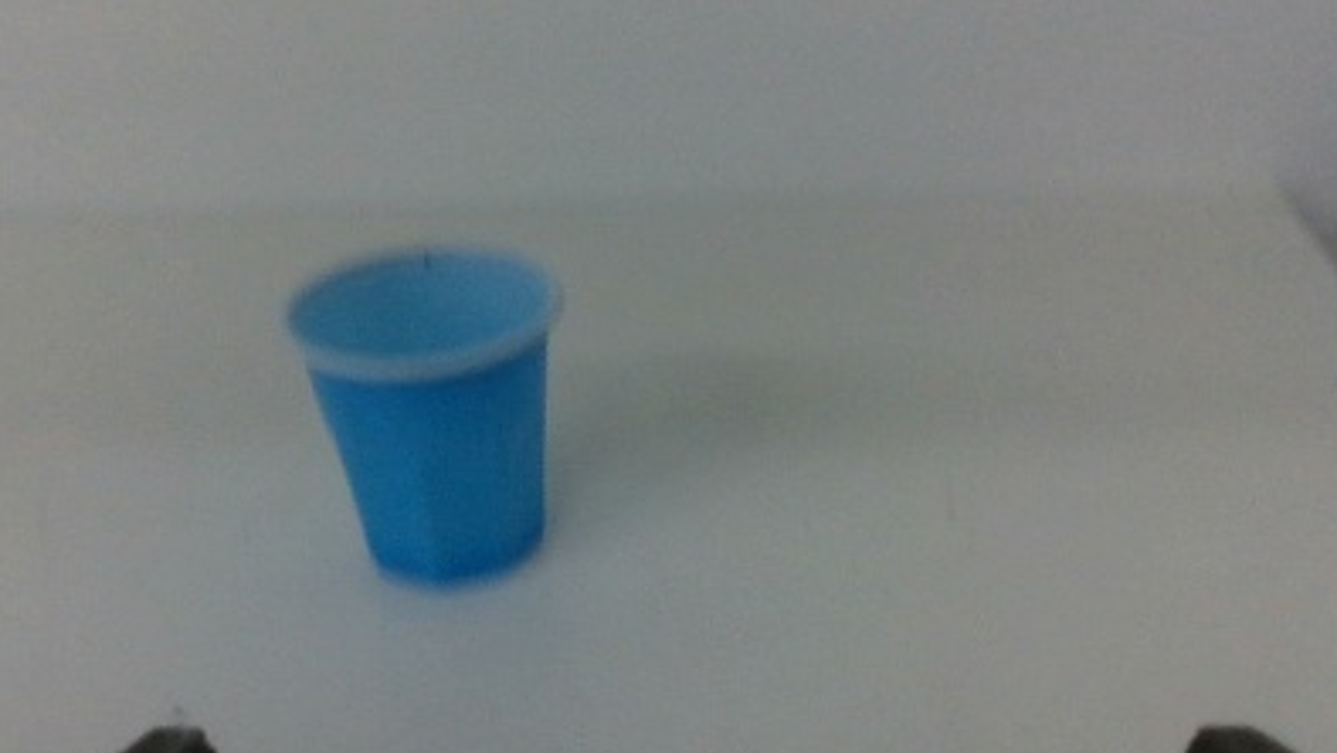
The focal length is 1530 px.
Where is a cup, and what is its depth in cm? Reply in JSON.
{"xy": [419, 323], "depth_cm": 42.1}
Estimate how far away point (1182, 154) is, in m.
0.622
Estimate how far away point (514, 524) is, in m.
0.412
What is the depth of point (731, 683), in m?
0.372
